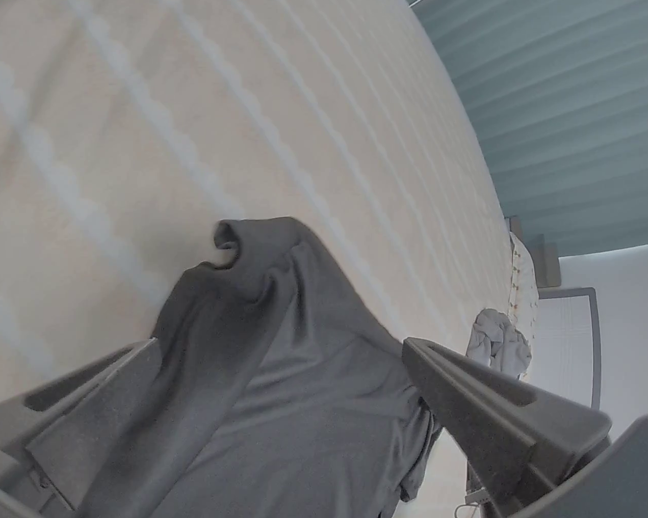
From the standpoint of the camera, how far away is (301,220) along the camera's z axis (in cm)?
22.5

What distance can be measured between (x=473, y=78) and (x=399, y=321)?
1.344 meters

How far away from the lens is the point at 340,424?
0.826ft

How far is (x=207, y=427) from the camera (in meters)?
0.131

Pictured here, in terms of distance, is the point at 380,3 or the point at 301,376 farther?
the point at 380,3

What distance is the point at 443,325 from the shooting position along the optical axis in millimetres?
452

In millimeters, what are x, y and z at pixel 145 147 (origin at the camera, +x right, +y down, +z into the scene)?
(-112, -68, 132)

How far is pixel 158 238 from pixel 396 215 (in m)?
0.289

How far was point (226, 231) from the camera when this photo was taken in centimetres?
16.0

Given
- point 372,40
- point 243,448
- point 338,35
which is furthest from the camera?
point 372,40

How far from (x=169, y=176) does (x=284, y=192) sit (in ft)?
0.314

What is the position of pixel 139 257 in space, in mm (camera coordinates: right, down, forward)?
(-108, 2, 133)

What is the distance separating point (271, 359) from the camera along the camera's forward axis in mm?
194

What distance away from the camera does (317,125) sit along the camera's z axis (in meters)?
0.248

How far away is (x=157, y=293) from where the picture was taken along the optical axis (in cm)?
14.0

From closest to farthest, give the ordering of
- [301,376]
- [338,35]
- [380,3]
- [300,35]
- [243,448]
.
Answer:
[243,448] → [301,376] → [300,35] → [338,35] → [380,3]

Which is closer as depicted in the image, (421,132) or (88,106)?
(88,106)

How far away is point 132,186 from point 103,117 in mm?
50

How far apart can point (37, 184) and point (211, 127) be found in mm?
123

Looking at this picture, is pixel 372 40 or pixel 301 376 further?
pixel 372 40

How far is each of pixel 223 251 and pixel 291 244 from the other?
5.5 centimetres

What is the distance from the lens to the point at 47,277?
0.308ft

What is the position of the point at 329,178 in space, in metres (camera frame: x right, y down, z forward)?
(0.006, -0.080, 0.255)
